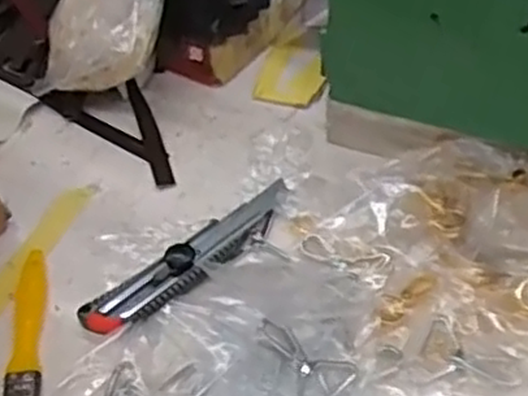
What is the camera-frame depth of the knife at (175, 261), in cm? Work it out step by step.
Edge pixels: (82, 327), (285, 191)
Real size parallel to the image plane ≈ 17.4 cm
Size in the image = √((285 − 82)² + (327 − 191)²) = 244 px
Focal length ≈ 790 px
Depth = focal length × real size ÷ size in the image = 790 × 17.4 ÷ 244 = 56.3 cm
